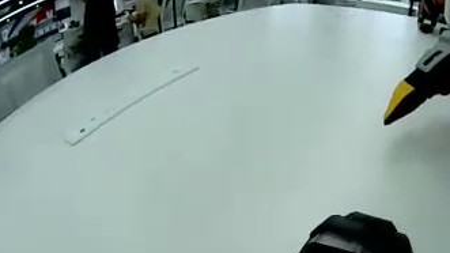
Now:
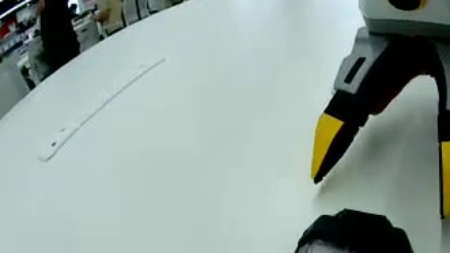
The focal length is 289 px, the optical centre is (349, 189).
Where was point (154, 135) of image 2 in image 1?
[185, 136]
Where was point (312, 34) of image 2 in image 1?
[344, 61]
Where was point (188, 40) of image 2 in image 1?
[224, 52]
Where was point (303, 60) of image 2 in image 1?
[335, 85]
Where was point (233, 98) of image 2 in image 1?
[264, 112]
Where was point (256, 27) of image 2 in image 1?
[291, 49]
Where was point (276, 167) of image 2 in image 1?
[300, 180]
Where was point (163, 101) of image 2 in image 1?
[197, 106]
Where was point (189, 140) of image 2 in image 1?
[219, 146]
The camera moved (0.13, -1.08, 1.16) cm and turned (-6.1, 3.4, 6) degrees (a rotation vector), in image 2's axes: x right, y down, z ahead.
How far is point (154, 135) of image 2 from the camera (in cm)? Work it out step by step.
Same point in image 1: (185, 136)
Lens distortion: too large to triangulate
Depth ≈ 25.9 cm
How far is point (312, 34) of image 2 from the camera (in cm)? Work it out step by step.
Same point in image 1: (344, 61)
Lens distortion: too large to triangulate
Depth ≈ 47.8 cm
